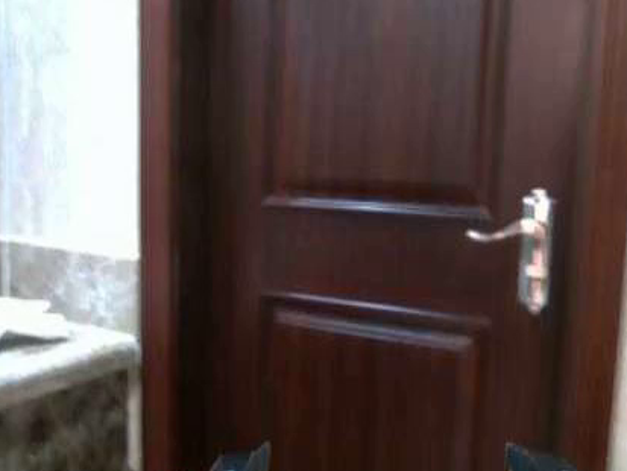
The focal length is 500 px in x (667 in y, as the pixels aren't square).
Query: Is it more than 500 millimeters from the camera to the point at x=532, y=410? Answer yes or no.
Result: yes
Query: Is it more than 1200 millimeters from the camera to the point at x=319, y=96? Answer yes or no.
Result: no
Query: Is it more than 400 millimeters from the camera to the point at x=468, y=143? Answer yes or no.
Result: yes
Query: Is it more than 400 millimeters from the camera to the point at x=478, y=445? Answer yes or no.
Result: yes
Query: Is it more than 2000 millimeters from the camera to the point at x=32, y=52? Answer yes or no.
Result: no
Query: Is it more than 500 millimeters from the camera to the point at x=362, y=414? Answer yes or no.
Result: yes
